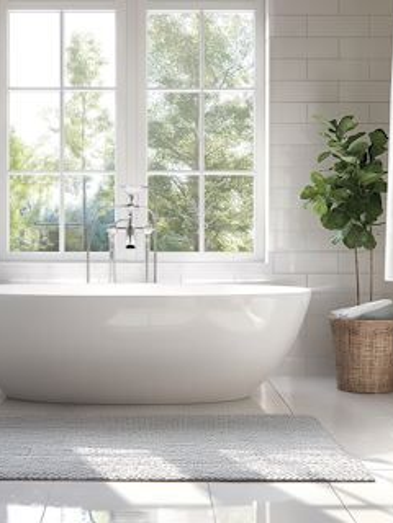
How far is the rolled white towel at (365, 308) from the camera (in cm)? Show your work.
Edge pixels: (330, 317), (392, 302)
True size ≈ 35.8 cm
Size in pixels = sqrt((392 - 330)^2 + (317 - 302)^2) = 64 px
Focal length ≈ 780 px
Distance = focal length * true size / size in pixels = 780 * 35.8 / 64 = 436.3 cm
